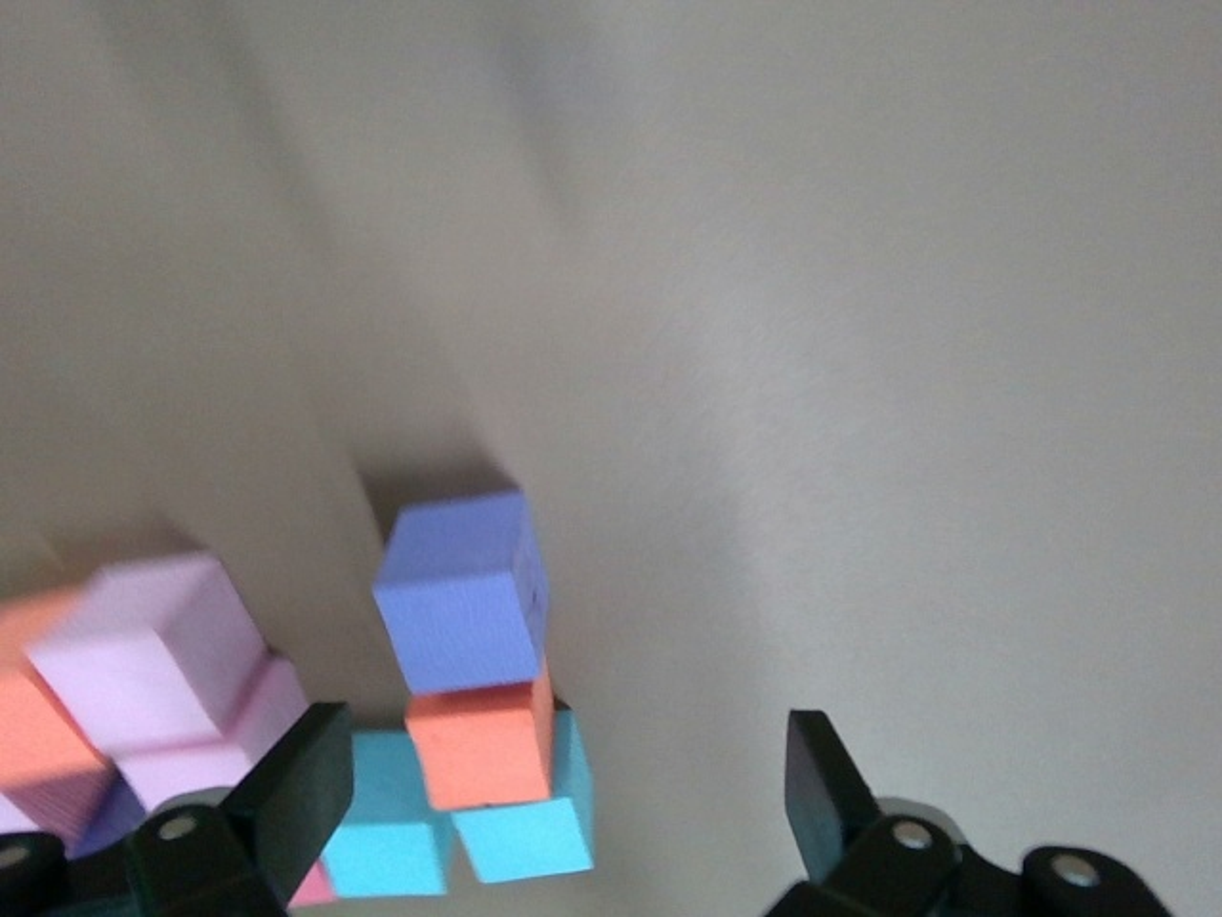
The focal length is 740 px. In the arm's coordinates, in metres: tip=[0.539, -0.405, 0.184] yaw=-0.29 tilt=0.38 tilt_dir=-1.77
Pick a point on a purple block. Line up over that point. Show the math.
Purple block: pixel (461, 591)
Going straight down, the gripper lands at: (576, 415)
Offset right in the image ≈ -0.049 m
Offset up in the image ≈ -0.050 m
Image right, in the arm's axes = (cos(yaw), sin(yaw)) = (cos(-0.29), sin(-0.29)) = (0.958, -0.286)
Image up, in the arm's axes = (-sin(yaw), cos(yaw)) = (0.286, 0.958)
Move = offset right × image right + offset up × image up = -0.049 × (0.958, -0.286) + (-0.050) × (0.286, 0.958) = (-0.061, -0.034) m
New position = tip + move = (0.539, -0.405) + (-0.061, -0.034) = (0.478, -0.439) m
Distance to move = √((-0.061)² + (-0.034)²) = 0.070 m
Lined up before moving (within 0.02 m)? 0.070 ≥ 0.02, so no
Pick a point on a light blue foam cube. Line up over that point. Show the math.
Light blue foam cube: pixel (531, 839)
Going straight down, the gripper lands at: (576, 415)
Offset right in the image ≈ -0.032 m
Offset up in the image ≈ -0.219 m
Image right, in the arm's axes = (cos(yaw), sin(yaw)) = (cos(-0.29), sin(-0.29)) = (0.958, -0.286)
Image up, in the arm's axes = (-sin(yaw), cos(yaw)) = (0.286, 0.958)
Move = offset right × image right + offset up × image up = -0.032 × (0.958, -0.286) + (-0.219) × (0.286, 0.958) = (-0.093, -0.201) m
New position = tip + move = (0.539, -0.405) + (-0.093, -0.201) = (0.446, -0.606) m
Distance to move = √((-0.093)² + (-0.201)²) = 0.221 m
Lined up before moving (within 0.02 m)? 0.221 ≥ 0.02, so no
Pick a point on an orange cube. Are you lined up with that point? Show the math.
Orange cube: pixel (44, 744)
Going straight down, the gripper lands at: (576, 415)
Offset right in the image ≈ -0.249 m
Offset up in the image ≈ -0.132 m
Image right, in the arm's axes = (cos(yaw), sin(yaw)) = (cos(-0.29), sin(-0.29)) = (0.958, -0.286)
Image up, in the arm's axes = (-sin(yaw), cos(yaw)) = (0.286, 0.958)
Move = offset right × image right + offset up × image up = -0.249 × (0.958, -0.286) + (-0.132) × (0.286, 0.958) = (-0.276, -0.055) m
New position = tip + move = (0.539, -0.405) + (-0.276, -0.055) = (0.263, -0.460) m
Distance to move = √((-0.276)² + (-0.055)²) = 0.281 m
Lined up (within 0.02 m)? 0.281 ≥ 0.02, so no
